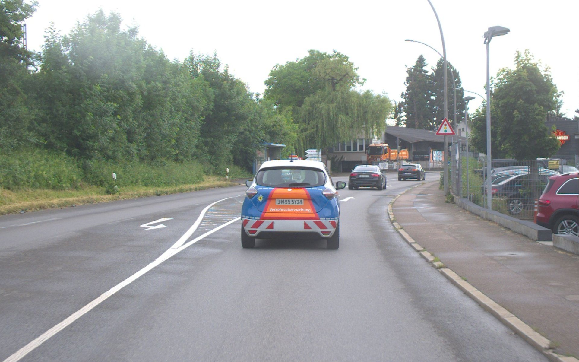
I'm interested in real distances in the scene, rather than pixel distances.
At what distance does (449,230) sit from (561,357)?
14.4 meters

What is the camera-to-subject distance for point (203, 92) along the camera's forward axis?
70.0 meters

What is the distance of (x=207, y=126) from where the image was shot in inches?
2729

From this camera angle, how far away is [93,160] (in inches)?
1705

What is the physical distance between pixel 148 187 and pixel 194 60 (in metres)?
17.0

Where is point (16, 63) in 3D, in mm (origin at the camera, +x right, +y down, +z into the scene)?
(-9908, -4124, 37744)

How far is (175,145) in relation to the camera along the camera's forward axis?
56.9 metres

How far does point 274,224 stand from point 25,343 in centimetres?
886

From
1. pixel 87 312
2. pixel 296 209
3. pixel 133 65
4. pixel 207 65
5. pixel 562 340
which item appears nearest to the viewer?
pixel 562 340

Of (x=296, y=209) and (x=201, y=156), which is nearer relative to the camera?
(x=296, y=209)

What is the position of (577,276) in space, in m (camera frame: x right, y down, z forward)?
(3.68, 1.25, 13.12)

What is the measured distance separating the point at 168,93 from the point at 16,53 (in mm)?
16695

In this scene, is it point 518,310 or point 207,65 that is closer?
point 518,310

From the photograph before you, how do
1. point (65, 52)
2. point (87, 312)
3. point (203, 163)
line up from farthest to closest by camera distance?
point (203, 163), point (65, 52), point (87, 312)

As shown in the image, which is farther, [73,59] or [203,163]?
[203,163]

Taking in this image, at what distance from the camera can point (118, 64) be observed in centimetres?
4576

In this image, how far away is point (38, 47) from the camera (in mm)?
40024

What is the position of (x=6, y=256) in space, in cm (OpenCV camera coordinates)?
(-419, 117, 1541)

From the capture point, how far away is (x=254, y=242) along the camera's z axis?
55.8ft

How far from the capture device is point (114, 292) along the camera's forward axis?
11557mm

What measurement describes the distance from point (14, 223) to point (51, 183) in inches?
560

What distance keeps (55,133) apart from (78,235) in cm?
2400

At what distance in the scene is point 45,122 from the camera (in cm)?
4120
